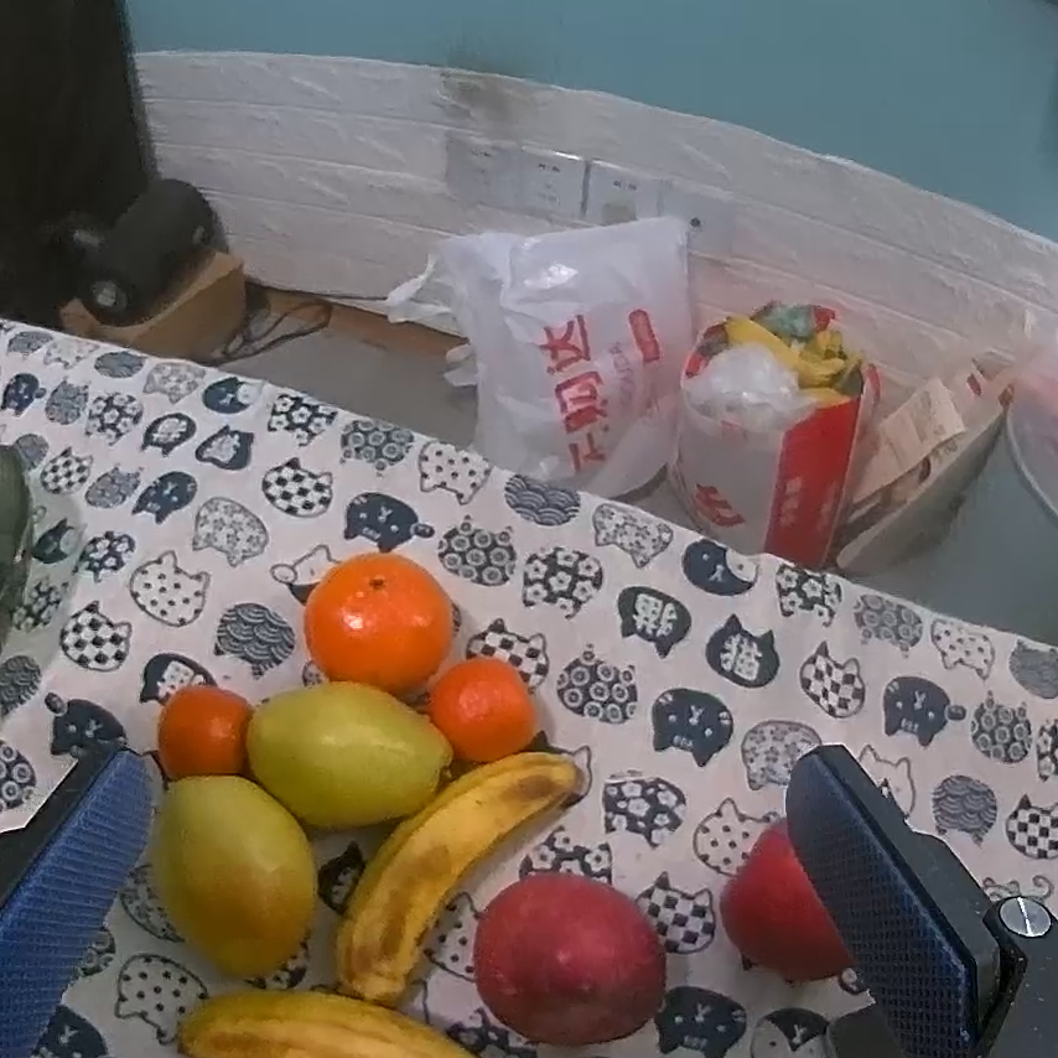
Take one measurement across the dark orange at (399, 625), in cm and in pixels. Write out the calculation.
Real size ≈ 6.5 cm
Opposite edges: (307, 603), (451, 638)
Size in the image = √((451 - 307)² + (638 - 603)²) = 148 px
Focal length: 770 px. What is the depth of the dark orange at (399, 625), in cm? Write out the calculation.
Depth = focal length × real size / size in the image = 770 × 6.5 / 148 = 33.8 cm
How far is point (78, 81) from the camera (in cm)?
79.0
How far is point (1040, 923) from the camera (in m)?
0.060
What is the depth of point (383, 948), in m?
0.265
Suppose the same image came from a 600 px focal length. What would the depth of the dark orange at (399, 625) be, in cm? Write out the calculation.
Depth = focal length × real size / size in the image = 600 × 6.5 / 148 = 26.4 cm
